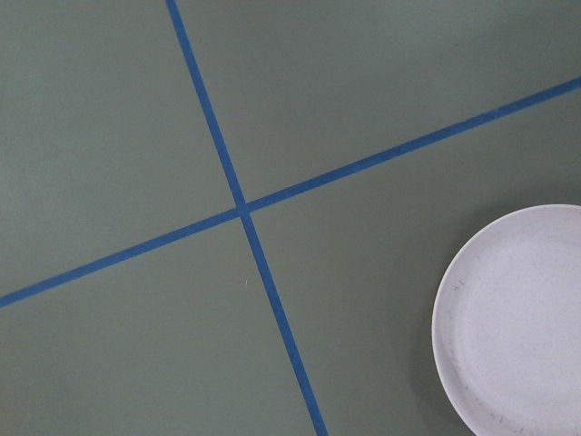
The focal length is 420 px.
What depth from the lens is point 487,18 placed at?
0.429m

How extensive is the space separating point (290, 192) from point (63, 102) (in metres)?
0.261

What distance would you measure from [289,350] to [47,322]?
0.243 meters

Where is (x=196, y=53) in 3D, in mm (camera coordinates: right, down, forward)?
(-99, -176, 443)

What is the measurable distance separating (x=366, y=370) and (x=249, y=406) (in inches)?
4.58

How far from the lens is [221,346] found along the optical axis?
1.342 ft

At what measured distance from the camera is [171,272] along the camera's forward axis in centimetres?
42.0

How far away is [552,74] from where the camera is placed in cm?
41.9

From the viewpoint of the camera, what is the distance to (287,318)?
16.08 inches

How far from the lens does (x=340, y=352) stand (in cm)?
40.2

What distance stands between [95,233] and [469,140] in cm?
38.6

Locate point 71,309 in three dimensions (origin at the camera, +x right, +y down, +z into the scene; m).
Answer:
(-0.219, 0.089, 0.421)

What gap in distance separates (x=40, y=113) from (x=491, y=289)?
48.9cm

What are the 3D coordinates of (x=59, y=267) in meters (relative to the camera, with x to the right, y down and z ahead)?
(-0.234, 0.048, 0.427)

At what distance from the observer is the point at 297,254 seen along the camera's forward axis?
41.5 centimetres

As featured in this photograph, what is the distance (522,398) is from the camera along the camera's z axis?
382mm

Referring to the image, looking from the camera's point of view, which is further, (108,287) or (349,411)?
(108,287)

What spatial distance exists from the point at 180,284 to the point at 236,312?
2.47 inches

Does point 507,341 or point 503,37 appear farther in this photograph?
point 503,37

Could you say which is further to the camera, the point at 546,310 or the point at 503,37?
the point at 503,37

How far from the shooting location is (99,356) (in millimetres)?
415
